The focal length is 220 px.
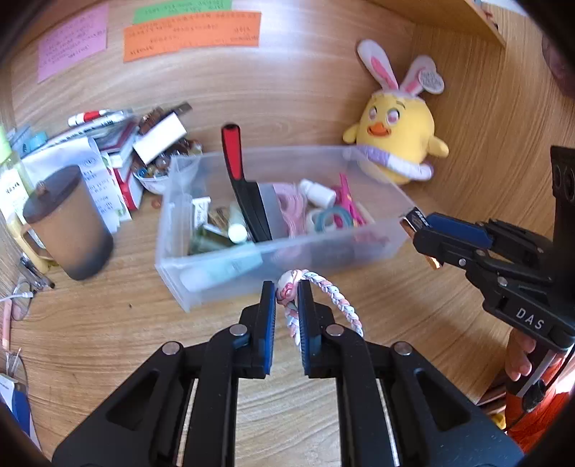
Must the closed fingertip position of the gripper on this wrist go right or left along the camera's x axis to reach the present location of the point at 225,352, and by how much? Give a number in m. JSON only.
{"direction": "left", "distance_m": 0.021}

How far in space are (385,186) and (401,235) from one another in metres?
0.071

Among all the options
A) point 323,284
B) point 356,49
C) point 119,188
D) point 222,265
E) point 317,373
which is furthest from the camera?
point 356,49

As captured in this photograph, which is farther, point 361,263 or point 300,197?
point 300,197

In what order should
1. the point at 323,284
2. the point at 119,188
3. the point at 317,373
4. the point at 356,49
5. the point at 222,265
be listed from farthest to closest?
the point at 356,49, the point at 119,188, the point at 222,265, the point at 323,284, the point at 317,373

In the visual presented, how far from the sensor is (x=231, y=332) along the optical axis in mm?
77

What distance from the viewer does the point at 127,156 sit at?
21.8 cm

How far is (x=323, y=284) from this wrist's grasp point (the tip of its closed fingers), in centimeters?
2.3

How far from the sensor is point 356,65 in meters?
0.315

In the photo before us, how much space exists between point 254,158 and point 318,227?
123mm

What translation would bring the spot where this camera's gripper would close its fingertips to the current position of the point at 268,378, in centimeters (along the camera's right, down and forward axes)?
(-1.5, 8.7, 2.5)

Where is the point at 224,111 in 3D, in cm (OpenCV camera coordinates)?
(-10.3, -19.8, 31.3)

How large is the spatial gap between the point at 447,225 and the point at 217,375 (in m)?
0.171

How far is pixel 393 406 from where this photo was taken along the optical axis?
4.9 cm

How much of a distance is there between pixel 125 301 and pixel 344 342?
0.735ft

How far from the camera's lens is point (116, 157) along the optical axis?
0.650ft

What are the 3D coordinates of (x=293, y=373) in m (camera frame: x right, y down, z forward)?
(0.005, 0.120, 0.160)

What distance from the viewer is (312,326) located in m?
0.081

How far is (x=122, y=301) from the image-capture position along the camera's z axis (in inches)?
7.02

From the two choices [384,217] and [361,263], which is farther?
[384,217]

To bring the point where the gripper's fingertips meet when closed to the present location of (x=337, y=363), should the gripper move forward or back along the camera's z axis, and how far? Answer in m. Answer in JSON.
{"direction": "back", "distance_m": 0.065}

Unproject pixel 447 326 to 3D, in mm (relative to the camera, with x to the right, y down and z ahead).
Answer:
(191, 112, 194)

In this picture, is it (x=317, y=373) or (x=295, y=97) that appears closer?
(x=317, y=373)

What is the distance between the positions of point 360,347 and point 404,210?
0.211 meters

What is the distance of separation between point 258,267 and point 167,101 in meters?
0.296

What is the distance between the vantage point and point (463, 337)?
0.596 feet

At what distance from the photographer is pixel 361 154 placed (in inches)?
11.55
